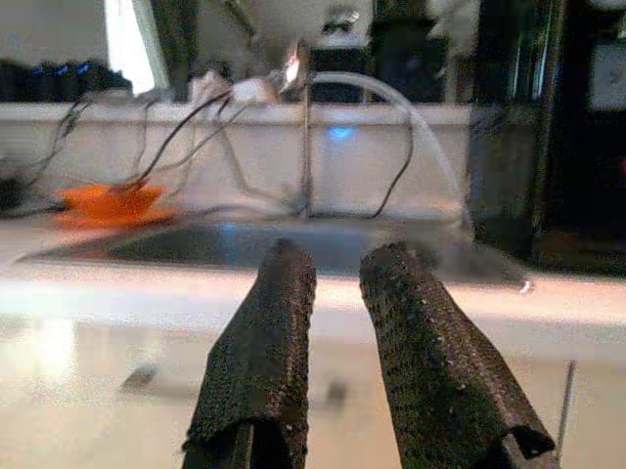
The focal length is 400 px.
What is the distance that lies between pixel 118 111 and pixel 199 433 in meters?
0.963

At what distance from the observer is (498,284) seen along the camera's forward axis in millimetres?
387

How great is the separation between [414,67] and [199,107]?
0.463 m

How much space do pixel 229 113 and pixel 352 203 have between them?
0.327 metres

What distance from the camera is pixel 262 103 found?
0.817 meters

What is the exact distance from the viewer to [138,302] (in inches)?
13.63

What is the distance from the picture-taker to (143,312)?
0.346 m

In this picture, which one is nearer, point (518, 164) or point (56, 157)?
point (518, 164)

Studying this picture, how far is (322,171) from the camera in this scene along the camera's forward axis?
86.6 centimetres

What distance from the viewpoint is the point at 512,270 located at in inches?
17.75

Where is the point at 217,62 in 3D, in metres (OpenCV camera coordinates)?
(-0.215, -0.375, 0.880)

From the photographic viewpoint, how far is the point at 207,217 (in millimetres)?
847

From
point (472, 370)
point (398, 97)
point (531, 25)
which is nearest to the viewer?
point (472, 370)

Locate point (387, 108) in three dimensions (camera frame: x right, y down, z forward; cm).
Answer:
(15.3, -24.7, 80.8)

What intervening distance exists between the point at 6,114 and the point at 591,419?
1195mm

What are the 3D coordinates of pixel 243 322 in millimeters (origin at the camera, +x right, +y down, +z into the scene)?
(-12, 17, 69)

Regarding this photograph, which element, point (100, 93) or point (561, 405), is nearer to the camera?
point (561, 405)

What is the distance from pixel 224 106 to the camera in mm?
820

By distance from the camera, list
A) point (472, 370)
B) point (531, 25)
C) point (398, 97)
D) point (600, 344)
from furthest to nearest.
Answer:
point (398, 97) > point (531, 25) > point (600, 344) > point (472, 370)

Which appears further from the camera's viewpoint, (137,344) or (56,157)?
(56,157)

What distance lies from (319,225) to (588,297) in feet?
1.591

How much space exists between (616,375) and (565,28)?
1.111 feet

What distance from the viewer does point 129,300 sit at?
1.140ft
